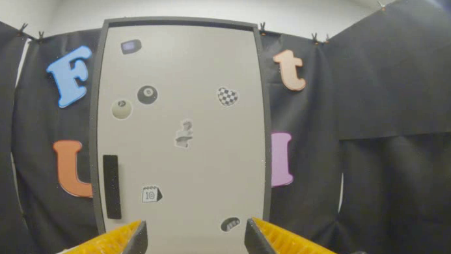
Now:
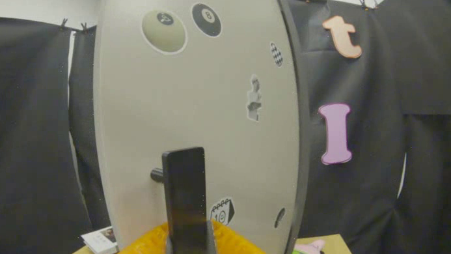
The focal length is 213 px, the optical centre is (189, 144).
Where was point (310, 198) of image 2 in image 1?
hidden
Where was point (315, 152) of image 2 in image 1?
hidden
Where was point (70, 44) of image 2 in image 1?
[23, 52]
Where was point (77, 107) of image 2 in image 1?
[19, 123]
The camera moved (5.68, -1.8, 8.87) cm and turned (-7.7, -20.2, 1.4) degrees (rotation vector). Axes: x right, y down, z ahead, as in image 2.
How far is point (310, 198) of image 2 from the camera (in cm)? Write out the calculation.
Same point in image 1: hidden, so can't triangulate
Depth by eye ≈ 88.2 cm
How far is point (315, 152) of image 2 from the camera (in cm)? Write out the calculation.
Same point in image 1: hidden, so can't triangulate
Depth by eye ≈ 85.2 cm
